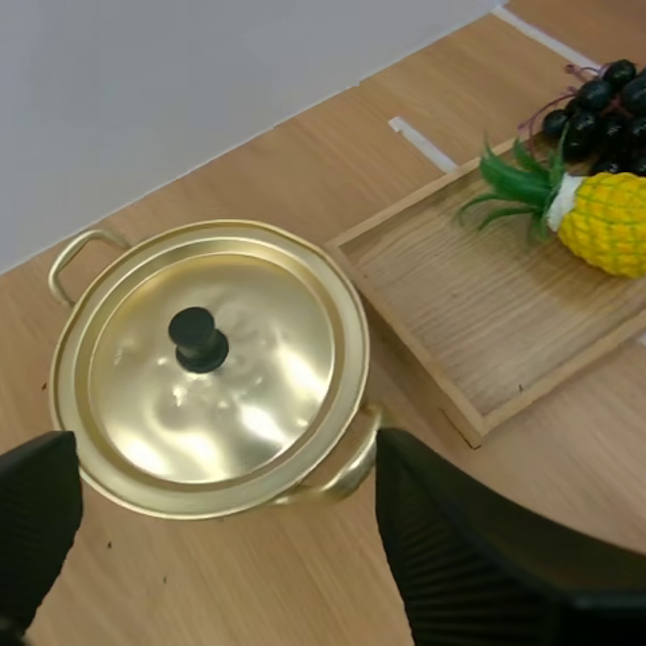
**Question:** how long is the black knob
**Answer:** 0.033 m

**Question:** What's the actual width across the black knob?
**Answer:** 0.022 m

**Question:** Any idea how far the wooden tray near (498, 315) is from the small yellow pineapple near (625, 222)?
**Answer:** 0.086 m

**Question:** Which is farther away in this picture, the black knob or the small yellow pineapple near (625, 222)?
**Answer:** the small yellow pineapple

